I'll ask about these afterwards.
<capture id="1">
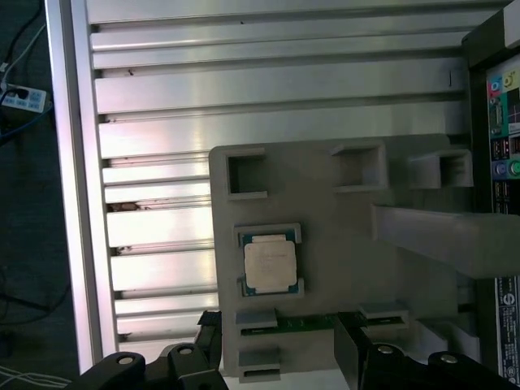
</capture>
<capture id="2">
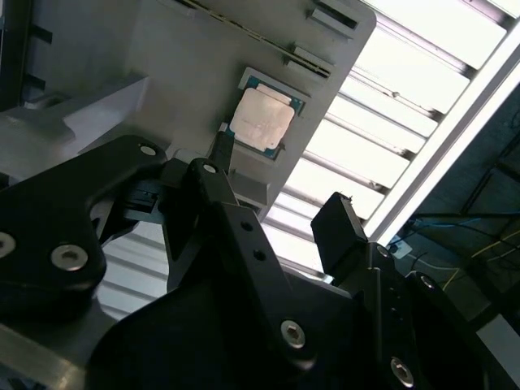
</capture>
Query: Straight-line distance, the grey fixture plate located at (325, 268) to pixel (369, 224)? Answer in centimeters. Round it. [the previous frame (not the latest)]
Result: 6
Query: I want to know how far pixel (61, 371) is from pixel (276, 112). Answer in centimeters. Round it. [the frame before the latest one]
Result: 129
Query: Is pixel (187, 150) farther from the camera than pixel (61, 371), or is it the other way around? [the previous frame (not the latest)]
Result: pixel (61, 371)
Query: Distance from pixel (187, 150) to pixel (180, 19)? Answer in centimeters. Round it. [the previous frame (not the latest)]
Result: 12
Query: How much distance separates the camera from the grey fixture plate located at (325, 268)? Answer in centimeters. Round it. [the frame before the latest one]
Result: 29
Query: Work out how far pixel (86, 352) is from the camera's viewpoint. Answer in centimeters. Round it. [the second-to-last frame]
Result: 29
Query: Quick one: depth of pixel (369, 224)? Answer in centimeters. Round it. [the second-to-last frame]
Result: 29
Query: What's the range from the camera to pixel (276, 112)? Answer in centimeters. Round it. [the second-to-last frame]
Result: 29
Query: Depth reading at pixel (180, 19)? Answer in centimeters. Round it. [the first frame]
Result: 28
